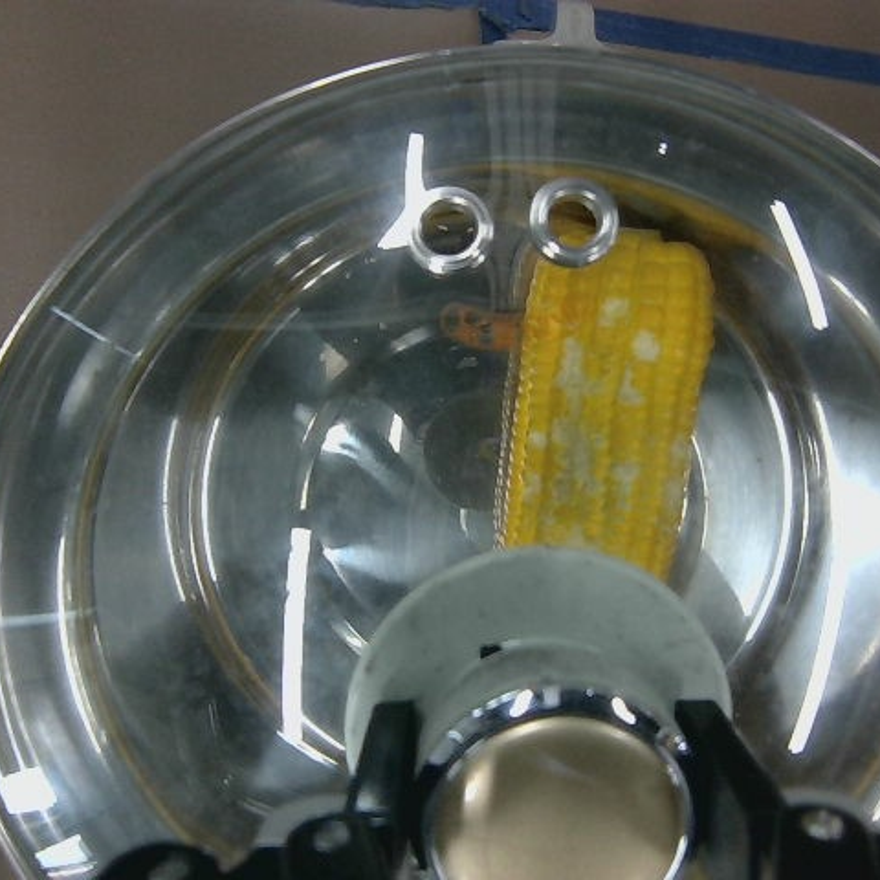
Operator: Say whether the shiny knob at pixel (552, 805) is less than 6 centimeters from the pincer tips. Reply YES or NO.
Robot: YES
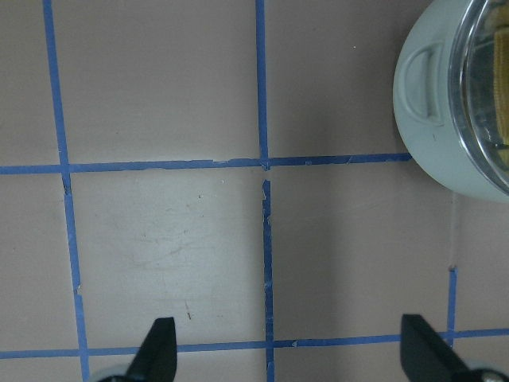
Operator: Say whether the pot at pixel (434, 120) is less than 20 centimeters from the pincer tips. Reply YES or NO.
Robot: NO
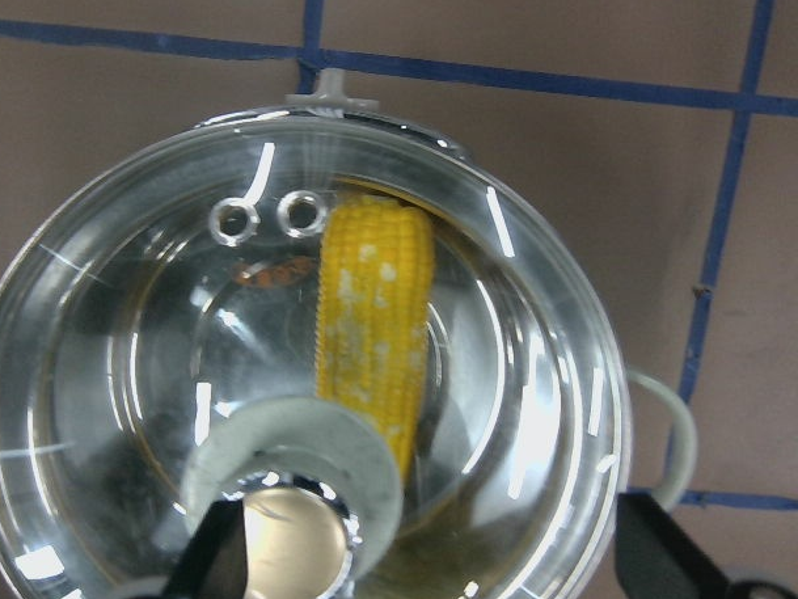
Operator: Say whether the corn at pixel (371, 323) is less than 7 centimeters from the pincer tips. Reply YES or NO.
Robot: NO
